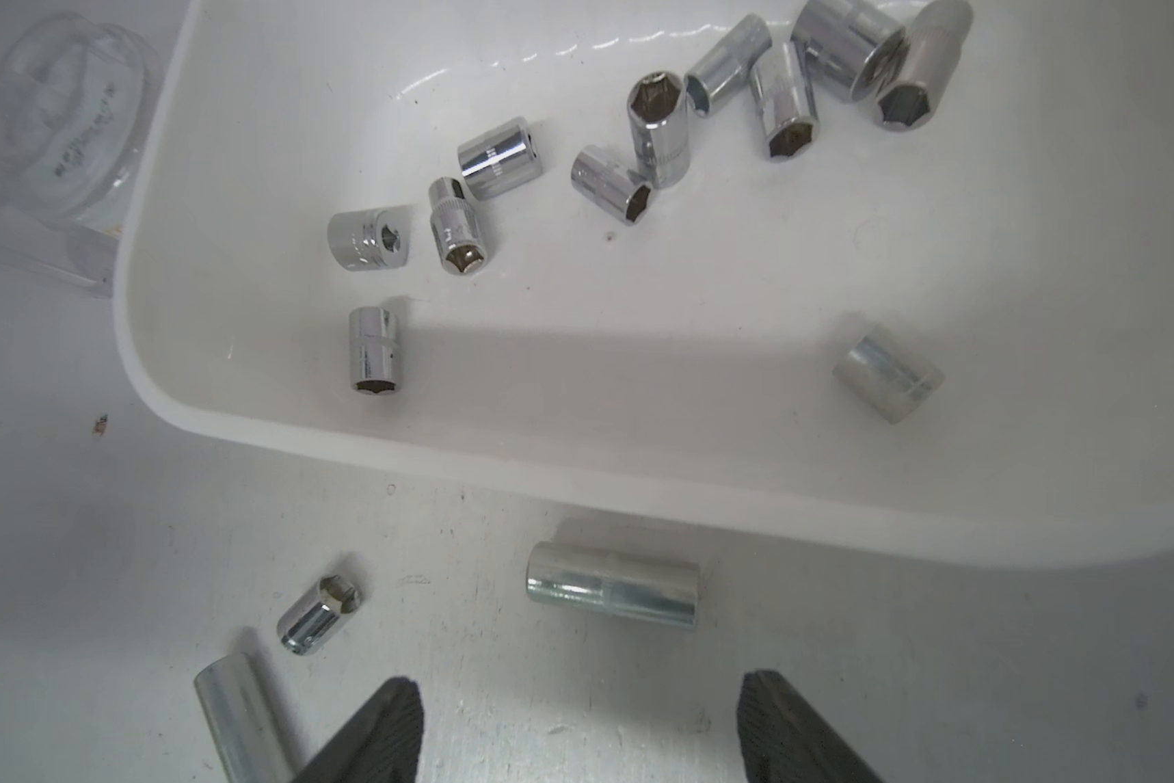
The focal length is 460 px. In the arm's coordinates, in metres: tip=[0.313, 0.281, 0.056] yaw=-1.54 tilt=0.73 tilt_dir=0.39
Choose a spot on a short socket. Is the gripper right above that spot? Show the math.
Short socket: pixel (656, 100)
Where the gripper would land: (601, 644)
Error right in the image: about 0.025 m
Error up in the image: about 0.147 m
Image right, in the arm's axes = (cos(yaw), sin(yaw)) = (cos(-1.54), sin(-1.54)) = (0.031, -1.000)
Image up, in the arm's axes = (-sin(yaw), cos(yaw)) = (1.000, 0.031)
Move = error right * image right + error up * image up = 0.025 * (0.031, -1.000) + 0.147 * (1.000, 0.031) = (0.148, -0.020) m
Target = tip + move = (0.313, 0.281) + (0.148, -0.020) = (0.461, 0.261) m
Distance to move = sqrt(0.148^2 + (-0.020)^2) = 0.149 m
Lined up (within 0.02 m)? 0.149 >= 0.02, so no
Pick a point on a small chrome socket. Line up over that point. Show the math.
Small chrome socket: pixel (720, 75)
Where the gripper would land: (601, 644)
Error right in the image: about 0.044 m
Error up in the image: about 0.161 m
Image right, in the arm's axes = (cos(yaw), sin(yaw)) = (cos(-1.54), sin(-1.54)) = (0.031, -1.000)
Image up, in the arm's axes = (-sin(yaw), cos(yaw)) = (1.000, 0.031)
Move = error right * image right + error up * image up = 0.044 * (0.031, -1.000) + 0.161 * (1.000, 0.031) = (0.162, -0.039) m
Target = tip + move = (0.313, 0.281) + (0.162, -0.039) = (0.475, 0.242) m
Distance to move = sqrt(0.162^2 + (-0.039)^2) = 0.167 m
Lined up already (within 0.02 m)? 0.167 >= 0.02, so no
